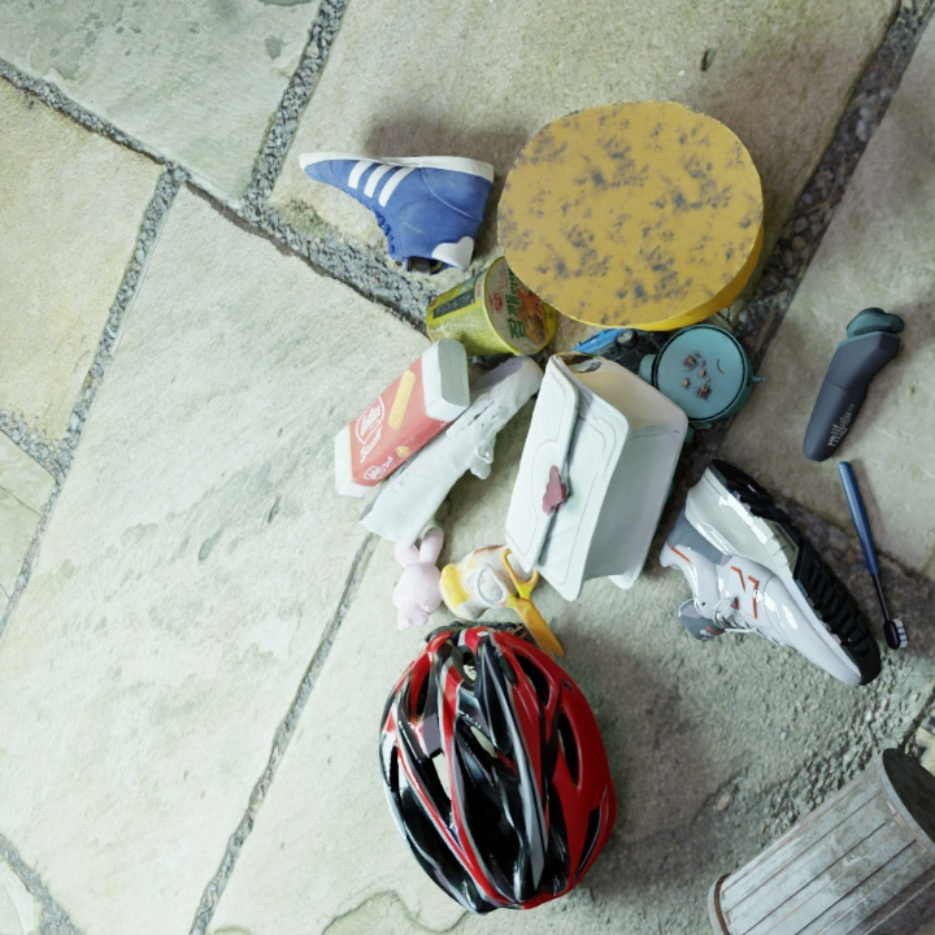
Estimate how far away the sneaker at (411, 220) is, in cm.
127.3
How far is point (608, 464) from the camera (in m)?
1.050
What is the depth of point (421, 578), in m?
1.227
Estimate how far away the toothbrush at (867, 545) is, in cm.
102.3
